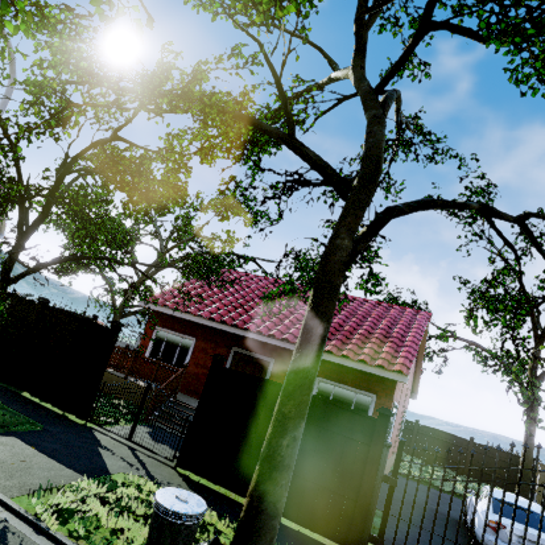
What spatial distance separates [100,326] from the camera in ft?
36.6

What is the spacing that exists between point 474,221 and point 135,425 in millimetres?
17984

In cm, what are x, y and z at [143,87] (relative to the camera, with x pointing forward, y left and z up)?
(603, 189, 267)

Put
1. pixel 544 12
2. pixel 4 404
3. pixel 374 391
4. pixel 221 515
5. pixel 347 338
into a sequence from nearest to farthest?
pixel 221 515 → pixel 544 12 → pixel 4 404 → pixel 374 391 → pixel 347 338

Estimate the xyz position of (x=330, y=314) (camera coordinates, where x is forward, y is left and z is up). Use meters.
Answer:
(6.75, -0.90, -0.68)

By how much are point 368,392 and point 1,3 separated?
1306 cm

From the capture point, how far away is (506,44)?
754 centimetres

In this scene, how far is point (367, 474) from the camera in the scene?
7994mm

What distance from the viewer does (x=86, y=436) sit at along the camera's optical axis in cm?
949

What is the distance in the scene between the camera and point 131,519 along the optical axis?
237 inches

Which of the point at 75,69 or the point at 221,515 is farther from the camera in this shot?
the point at 75,69

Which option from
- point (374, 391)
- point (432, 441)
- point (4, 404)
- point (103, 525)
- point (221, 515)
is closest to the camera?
point (103, 525)

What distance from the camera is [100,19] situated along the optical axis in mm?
3678

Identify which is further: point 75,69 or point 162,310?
point 162,310

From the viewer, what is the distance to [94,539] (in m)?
5.49

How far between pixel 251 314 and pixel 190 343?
2.68 metres

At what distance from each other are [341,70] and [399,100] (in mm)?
1736

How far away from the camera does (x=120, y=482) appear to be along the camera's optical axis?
7.48 meters

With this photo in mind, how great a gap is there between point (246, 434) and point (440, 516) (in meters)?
7.94

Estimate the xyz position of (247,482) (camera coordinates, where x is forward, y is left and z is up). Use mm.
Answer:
(8688, 542, -4334)

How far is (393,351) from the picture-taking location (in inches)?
569

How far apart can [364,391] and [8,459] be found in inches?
401

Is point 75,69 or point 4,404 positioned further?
point 4,404
